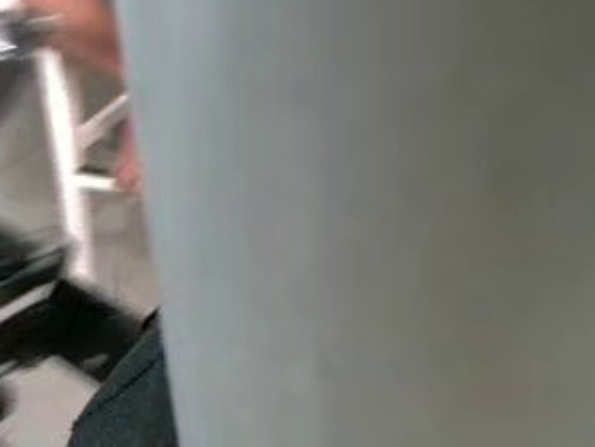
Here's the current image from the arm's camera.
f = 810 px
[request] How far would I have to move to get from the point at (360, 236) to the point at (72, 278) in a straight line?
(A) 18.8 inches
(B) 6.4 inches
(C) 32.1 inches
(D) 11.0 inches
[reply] B
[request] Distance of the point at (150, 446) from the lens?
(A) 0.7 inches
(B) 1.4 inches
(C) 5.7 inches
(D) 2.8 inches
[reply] D
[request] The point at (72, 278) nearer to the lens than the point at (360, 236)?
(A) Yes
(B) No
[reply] B
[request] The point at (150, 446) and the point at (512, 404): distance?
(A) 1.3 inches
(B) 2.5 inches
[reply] A
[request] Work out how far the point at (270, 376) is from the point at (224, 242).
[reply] 0.4 inches
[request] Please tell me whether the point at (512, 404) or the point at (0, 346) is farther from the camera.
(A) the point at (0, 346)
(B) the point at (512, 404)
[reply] A
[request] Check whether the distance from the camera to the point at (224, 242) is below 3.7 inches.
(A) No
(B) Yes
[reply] B
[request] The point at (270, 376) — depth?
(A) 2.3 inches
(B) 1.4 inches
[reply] A
